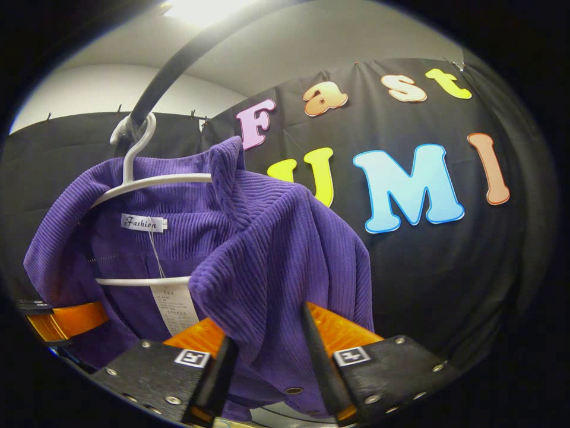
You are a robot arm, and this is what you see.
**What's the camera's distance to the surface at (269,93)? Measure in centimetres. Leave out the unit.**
93.0

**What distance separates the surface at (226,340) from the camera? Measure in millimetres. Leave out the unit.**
79

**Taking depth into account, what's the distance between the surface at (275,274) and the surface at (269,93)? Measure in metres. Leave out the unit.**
1.187

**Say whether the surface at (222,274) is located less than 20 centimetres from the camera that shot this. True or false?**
true

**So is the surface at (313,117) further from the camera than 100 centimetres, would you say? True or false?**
false

